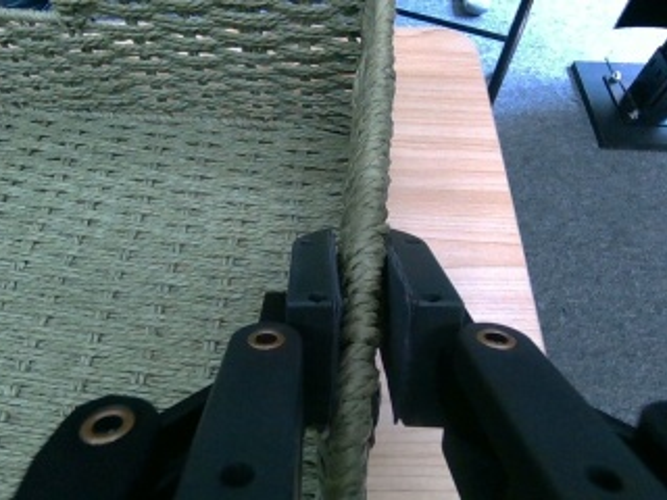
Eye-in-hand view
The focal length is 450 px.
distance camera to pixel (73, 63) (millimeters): 230
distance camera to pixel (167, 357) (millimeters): 190
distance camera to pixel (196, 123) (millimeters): 259
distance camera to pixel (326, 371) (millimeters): 78
